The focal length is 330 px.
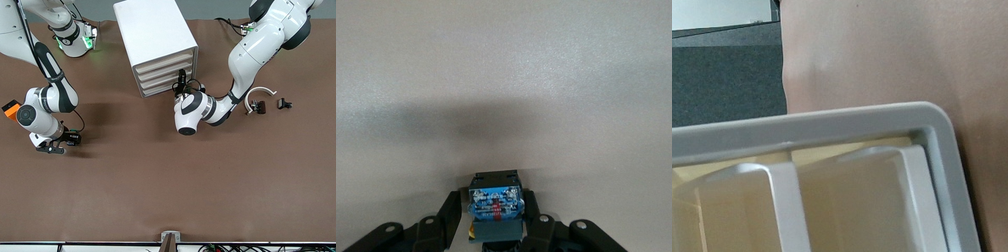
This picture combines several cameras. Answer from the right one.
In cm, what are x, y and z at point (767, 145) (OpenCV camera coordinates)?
(-2.9, 0.8, 13.2)

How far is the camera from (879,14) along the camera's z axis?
9.47 inches

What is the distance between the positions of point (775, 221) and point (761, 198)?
13 mm

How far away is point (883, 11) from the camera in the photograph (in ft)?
0.773

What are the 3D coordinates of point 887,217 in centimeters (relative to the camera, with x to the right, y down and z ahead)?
(2.4, 4.7, 16.5)

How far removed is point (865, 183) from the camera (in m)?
0.169

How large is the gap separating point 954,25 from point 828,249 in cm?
12.9

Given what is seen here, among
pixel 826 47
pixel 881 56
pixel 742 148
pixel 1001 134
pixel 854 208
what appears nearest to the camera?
pixel 742 148

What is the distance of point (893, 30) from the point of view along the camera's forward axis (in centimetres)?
22.4

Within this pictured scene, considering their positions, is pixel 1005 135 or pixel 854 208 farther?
pixel 854 208

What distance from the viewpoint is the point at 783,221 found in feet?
0.432

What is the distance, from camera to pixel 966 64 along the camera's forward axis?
166 millimetres

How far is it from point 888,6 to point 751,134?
0.144 m

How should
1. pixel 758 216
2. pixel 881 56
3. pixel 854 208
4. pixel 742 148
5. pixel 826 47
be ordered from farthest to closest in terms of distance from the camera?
pixel 826 47 > pixel 881 56 > pixel 758 216 > pixel 854 208 > pixel 742 148

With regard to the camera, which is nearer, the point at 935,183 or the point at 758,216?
the point at 935,183

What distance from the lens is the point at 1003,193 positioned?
0.485ft

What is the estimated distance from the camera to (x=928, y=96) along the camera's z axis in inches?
7.64

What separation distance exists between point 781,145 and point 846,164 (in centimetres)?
4.1

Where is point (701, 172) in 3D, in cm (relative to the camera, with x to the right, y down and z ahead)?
(-5.8, 1.9, 13.2)

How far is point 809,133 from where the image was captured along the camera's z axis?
13.9cm

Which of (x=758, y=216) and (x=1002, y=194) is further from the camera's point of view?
(x=758, y=216)

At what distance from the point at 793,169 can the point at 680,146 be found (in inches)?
1.79

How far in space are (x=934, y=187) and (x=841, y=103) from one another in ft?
0.565
